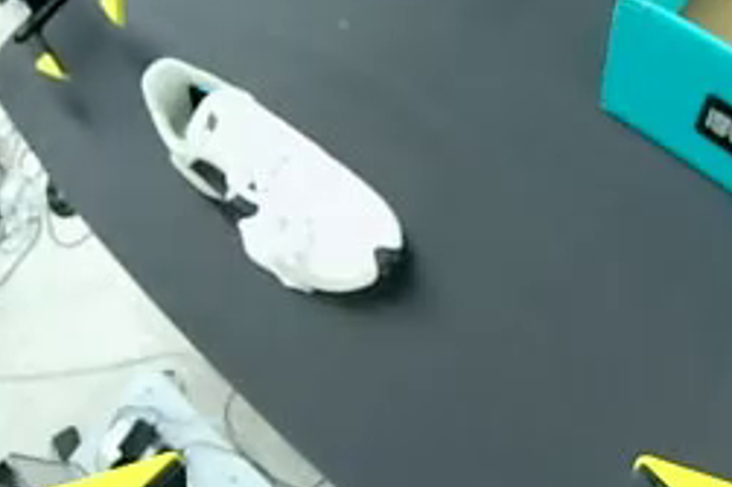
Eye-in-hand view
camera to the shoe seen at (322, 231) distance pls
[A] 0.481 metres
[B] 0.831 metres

A

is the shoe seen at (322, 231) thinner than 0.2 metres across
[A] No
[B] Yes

B

